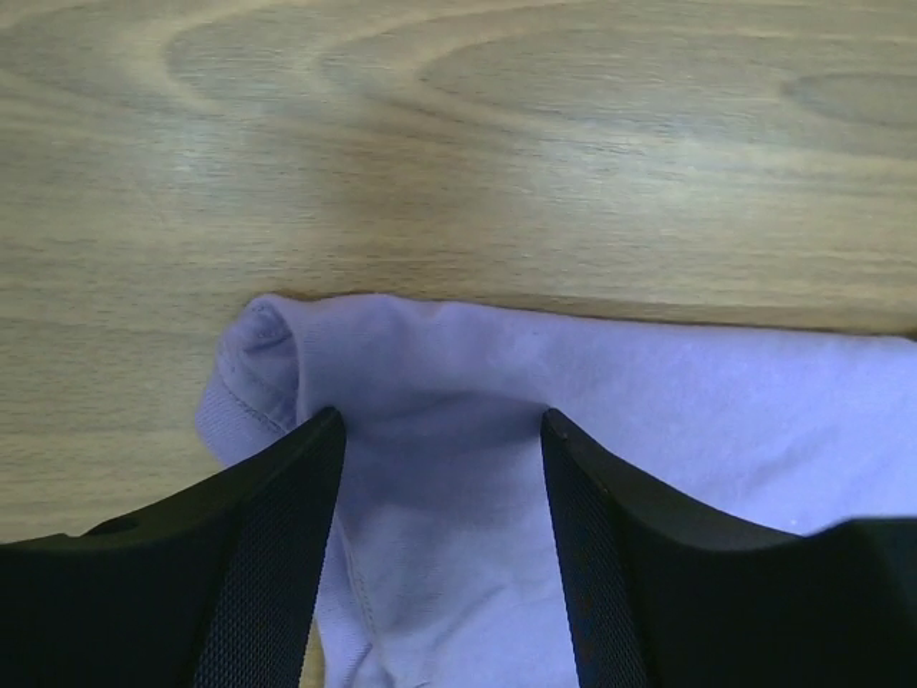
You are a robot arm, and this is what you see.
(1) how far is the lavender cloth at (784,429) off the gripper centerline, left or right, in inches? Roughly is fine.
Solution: right: 4 in
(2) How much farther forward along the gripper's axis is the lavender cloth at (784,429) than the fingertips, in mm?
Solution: 6 mm
